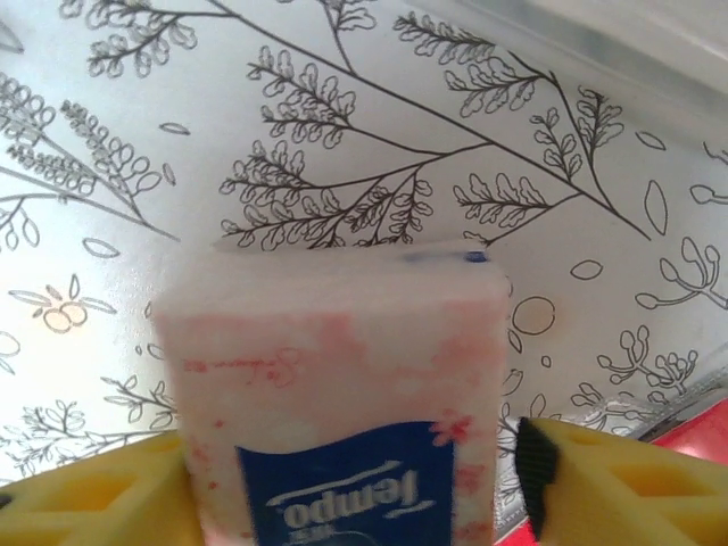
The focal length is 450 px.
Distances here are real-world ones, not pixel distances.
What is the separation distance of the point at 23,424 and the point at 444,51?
114 millimetres

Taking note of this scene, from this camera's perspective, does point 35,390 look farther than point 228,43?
Yes

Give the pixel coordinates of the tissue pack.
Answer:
[341,364]

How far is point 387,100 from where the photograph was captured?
7.6cm

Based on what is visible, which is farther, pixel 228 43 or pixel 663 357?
pixel 663 357

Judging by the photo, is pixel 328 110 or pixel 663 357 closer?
pixel 328 110

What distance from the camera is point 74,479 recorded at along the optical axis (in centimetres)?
6.8

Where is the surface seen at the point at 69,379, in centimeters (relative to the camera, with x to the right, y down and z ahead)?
(-6.2, 2.2, 9.2)

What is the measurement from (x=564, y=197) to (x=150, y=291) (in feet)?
0.27

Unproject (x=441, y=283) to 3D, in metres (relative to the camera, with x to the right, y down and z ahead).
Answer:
(0.010, 0.002, 0.062)

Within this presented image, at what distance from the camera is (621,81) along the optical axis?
0.08 meters

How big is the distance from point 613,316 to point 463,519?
52 mm

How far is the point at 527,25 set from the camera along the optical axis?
0.07m

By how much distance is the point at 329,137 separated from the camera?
0.08 metres

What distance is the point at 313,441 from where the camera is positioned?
65 mm

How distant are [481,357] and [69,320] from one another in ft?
0.26

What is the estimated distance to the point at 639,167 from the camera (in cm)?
8.2

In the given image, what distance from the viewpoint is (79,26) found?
70 millimetres
